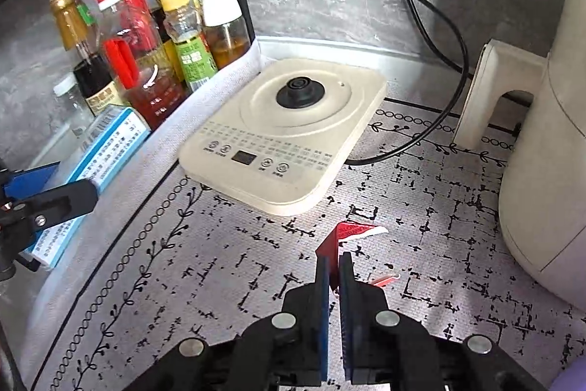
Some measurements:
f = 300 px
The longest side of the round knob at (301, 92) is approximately 57 millimeters.
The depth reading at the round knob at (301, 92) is 321 millimeters.
